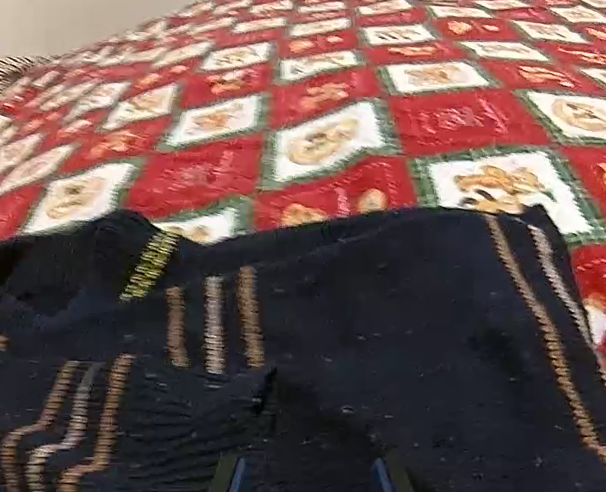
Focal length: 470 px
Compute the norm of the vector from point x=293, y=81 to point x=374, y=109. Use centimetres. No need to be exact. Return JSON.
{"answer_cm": 13}
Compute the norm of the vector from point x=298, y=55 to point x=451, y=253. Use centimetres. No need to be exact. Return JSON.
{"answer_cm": 40}
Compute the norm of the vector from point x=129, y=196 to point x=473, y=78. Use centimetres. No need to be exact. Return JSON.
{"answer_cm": 29}
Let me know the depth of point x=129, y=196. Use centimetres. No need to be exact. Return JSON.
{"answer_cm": 32}
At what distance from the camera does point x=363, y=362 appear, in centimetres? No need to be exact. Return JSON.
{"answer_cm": 15}
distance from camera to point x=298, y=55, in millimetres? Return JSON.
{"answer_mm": 505}
